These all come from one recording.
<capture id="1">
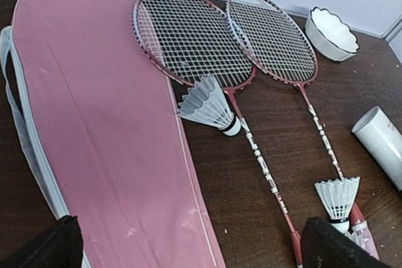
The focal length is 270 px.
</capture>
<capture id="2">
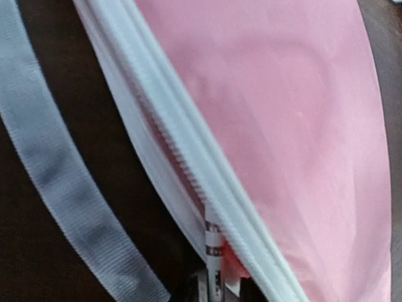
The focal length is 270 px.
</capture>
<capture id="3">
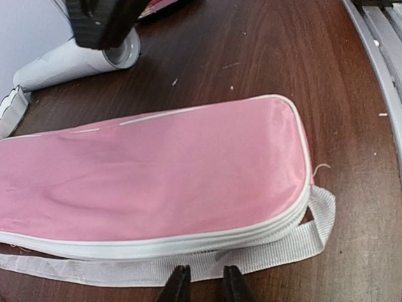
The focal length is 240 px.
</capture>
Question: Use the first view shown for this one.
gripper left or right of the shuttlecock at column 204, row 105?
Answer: left

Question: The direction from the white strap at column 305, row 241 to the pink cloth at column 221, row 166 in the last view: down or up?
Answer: up

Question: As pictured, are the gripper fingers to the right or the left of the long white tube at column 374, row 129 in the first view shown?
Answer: left

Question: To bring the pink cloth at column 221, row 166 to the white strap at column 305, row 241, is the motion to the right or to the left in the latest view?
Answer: right

